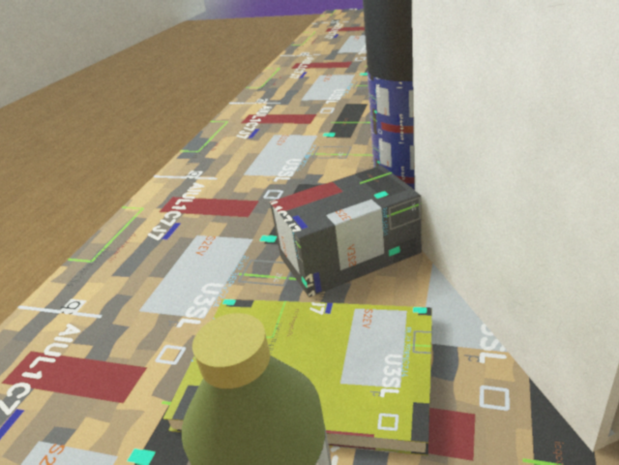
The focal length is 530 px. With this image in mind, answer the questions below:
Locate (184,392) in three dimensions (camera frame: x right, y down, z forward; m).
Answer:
(-0.092, 0.118, 0.399)

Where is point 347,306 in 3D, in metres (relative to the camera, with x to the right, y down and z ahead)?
(0.033, 0.063, 0.452)

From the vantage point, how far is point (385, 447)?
353mm

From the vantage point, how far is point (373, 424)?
0.35 m

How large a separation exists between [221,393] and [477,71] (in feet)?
0.84

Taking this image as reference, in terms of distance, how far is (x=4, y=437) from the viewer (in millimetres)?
406

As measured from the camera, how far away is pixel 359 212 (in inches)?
18.57

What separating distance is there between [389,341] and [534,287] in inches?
4.67

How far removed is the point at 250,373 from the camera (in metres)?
0.22

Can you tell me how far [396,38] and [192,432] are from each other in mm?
363

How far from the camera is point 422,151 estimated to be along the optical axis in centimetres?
46.4

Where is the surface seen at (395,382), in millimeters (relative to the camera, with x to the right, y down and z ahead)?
(61, 107, 380)

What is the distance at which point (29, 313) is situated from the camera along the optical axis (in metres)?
0.52

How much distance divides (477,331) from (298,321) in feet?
0.48

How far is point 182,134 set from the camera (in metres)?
2.82

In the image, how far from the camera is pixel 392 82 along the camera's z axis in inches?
19.13
